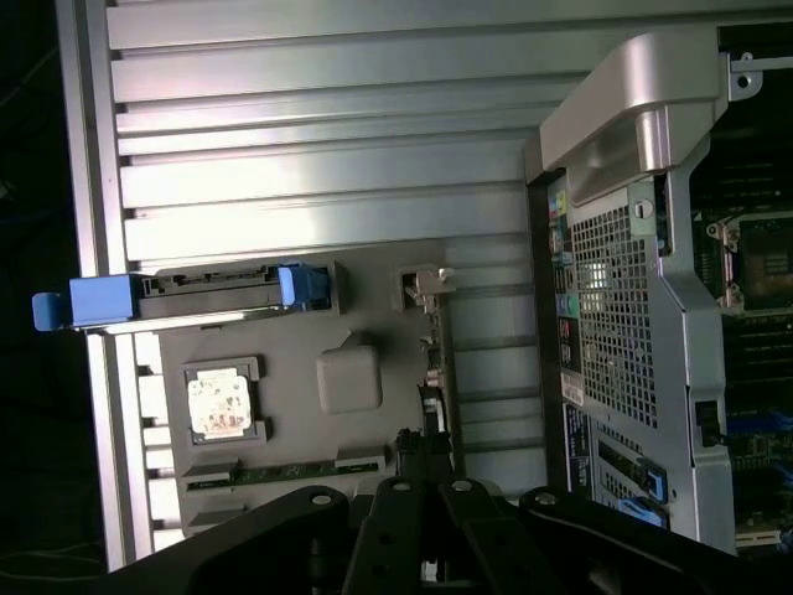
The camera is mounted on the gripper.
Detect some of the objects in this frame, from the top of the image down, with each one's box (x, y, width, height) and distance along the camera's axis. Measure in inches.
silver computer case: [525, 27, 259, 525], 9.5 in
metal bracket: [729, 52, 34, 50], 8.1 in
metal bracket: [706, 218, 37, 97], 13.9 in
metal bracket: [404, 268, 52, 47], 9.7 in
CPU processor: [182, 357, 77, 88], 13.8 in

